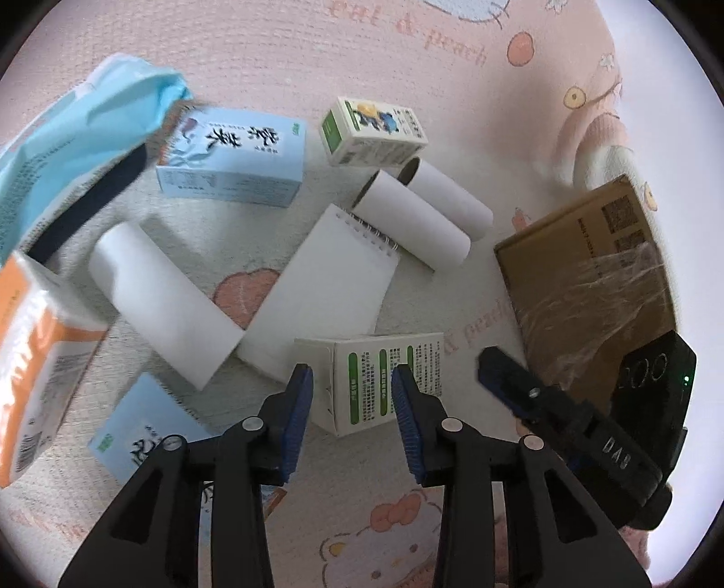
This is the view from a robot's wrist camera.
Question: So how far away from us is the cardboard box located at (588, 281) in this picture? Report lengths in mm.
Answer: 202 millimeters

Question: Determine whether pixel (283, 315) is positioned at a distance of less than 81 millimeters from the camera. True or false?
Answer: False

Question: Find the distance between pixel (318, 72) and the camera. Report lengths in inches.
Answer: 7.9 inches

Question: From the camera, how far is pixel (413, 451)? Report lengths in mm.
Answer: 78 millimeters

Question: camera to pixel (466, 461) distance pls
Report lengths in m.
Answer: 0.064 meters

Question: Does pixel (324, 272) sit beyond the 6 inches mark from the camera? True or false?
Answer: True

